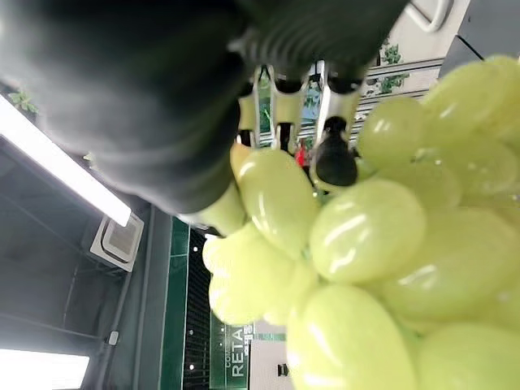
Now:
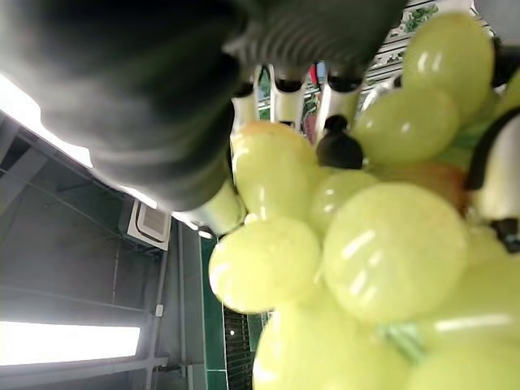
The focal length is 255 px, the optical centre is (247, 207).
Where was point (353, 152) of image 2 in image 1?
moved
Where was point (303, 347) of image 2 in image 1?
out of view
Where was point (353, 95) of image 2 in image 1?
on the gripper
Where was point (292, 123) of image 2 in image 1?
on the gripper
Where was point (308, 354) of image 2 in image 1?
out of view
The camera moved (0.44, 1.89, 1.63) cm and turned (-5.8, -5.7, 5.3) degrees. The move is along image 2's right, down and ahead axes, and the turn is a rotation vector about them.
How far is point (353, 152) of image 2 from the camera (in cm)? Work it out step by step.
Same point in image 1: it moved, so can't triangulate
Depth ~ 9.6 cm
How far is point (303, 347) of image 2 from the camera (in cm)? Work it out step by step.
Same point in image 1: out of view, so can't triangulate
Depth ~ 7.3 cm
